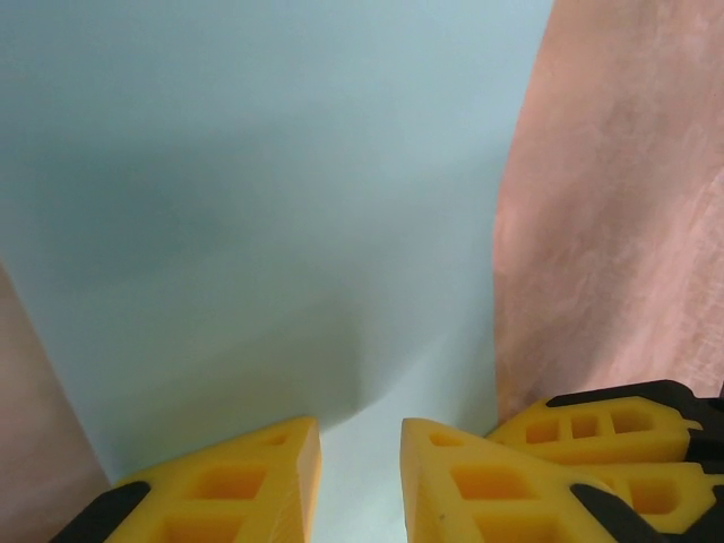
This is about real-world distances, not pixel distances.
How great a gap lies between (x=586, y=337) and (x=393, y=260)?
0.361 feet

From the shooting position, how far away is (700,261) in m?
0.227

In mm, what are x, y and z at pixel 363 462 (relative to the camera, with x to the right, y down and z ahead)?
(2, 45, 106)

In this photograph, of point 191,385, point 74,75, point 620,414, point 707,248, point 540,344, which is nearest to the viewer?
point 74,75

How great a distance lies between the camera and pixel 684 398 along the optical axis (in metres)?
0.115

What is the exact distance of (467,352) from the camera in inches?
4.73

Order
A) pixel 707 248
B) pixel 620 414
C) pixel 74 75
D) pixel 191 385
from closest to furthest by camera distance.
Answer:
pixel 74 75 → pixel 191 385 → pixel 620 414 → pixel 707 248

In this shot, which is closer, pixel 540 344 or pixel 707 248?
pixel 540 344

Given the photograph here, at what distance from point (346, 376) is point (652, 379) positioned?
0.691 ft

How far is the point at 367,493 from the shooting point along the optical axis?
11.1 centimetres

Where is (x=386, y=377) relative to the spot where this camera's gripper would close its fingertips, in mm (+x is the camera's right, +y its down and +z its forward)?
(6, -11, 9)

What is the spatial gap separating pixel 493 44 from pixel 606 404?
0.099 meters

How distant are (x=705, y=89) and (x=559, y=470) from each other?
0.178m

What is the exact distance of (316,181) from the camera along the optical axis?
7.8 centimetres

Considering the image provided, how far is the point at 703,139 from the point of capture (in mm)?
184

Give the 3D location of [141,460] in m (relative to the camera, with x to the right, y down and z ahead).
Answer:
(-0.035, 0.030, 0.072)

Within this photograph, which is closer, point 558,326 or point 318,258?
point 318,258

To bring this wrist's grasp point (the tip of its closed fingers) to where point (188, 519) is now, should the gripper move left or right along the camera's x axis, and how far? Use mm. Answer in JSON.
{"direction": "left", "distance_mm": 23}

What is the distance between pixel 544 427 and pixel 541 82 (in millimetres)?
93

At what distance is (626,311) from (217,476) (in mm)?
176

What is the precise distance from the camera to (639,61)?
0.441 ft

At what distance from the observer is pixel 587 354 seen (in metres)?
0.170

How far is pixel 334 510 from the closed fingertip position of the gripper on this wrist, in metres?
0.025

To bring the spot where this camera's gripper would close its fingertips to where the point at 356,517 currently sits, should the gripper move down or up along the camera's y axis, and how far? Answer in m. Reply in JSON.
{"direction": "down", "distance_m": 0.026}

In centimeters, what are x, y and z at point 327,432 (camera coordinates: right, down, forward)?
(-0.6, 3.4, 9.6)

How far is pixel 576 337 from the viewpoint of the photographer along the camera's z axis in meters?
0.160

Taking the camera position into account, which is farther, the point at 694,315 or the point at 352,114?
the point at 694,315
